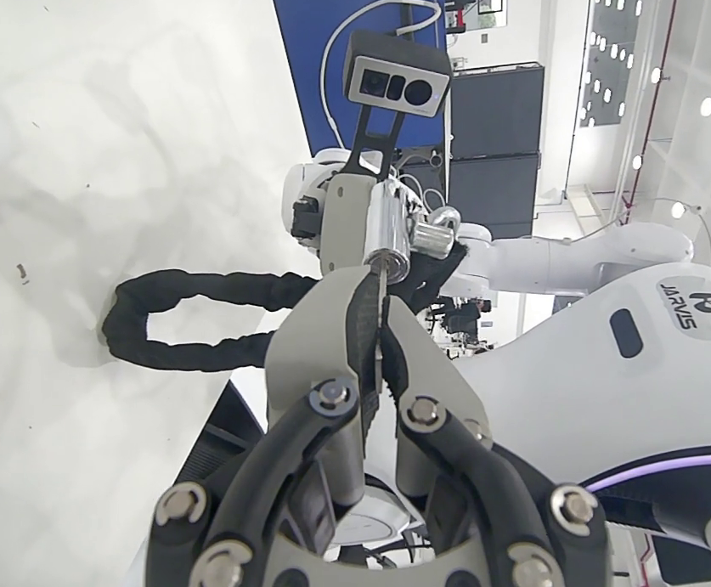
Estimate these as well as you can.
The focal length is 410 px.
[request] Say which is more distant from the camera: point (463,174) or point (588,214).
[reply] point (588,214)
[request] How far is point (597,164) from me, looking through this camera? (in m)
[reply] 6.26 metres
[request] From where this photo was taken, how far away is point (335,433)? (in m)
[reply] 0.09 metres
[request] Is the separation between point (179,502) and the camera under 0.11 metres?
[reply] yes
